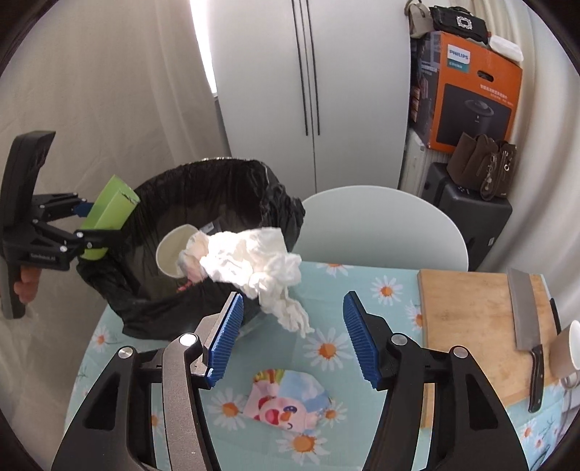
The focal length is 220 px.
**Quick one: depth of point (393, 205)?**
389 millimetres

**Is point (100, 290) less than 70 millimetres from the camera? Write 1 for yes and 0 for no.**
0

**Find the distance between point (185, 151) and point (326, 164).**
751 millimetres

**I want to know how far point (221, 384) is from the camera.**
250 millimetres

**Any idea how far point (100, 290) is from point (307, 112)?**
1122 millimetres

